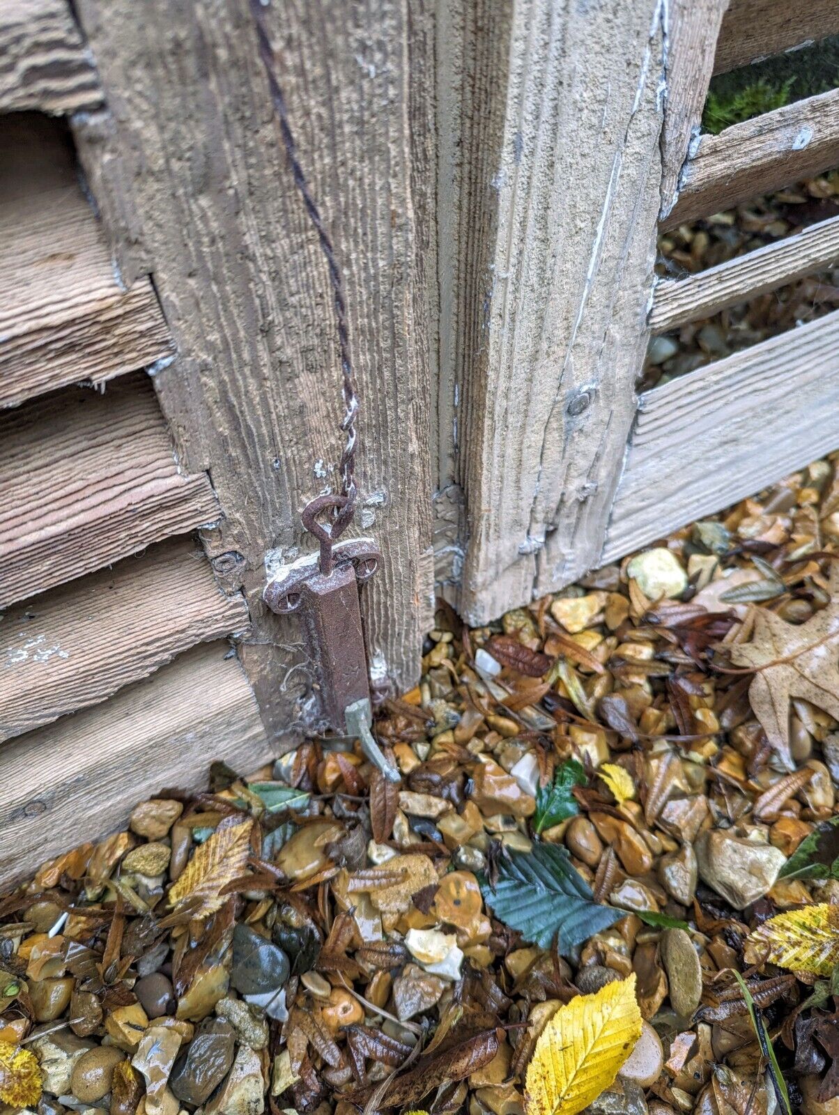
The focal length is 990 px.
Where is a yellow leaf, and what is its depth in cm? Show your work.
Pixel: (213, 869)
Edges: (175, 904), (249, 819)
Size in pixels = √((249 - 175)² + (904 - 819)²) = 113 px
Physical size ≈ 5.5 cm
Distance from the camera = focal length · physical size / size in pixels = 990 · 5.5 / 113 = 48.2 cm
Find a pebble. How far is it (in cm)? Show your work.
Pixel: (682, 971)
Edges: (674, 929), (690, 1017)
Size in pixels = √((690 - 674)² + (1017 - 929)²) = 89 px
Physical size ≈ 4.2 cm
Distance from the camera = focal length · physical size / size in pixels = 990 · 4.2 / 89 = 46.7 cm
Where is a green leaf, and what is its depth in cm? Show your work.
Pixel: (547, 899)
Edges: (499, 872), (607, 928)
Size in pixels = √((607 - 499)² + (928 - 872)²) = 122 px
Physical size ≈ 6.0 cm
Distance from the camera = focal length · physical size / size in pixels = 990 · 6.0 / 122 = 48.7 cm
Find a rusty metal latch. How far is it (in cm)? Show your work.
Pixel: (334, 620)
Edges: (313, 500), (385, 776)
Size in pixels = √((385 - 313)² + (776 - 500)²) = 285 px
Physical size ≈ 12.7 cm
Distance from the camera = focal length · physical size / size in pixels = 990 · 12.7 / 285 = 44.1 cm
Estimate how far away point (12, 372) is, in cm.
32.3
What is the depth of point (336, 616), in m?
0.441
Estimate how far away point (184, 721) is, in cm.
47.9
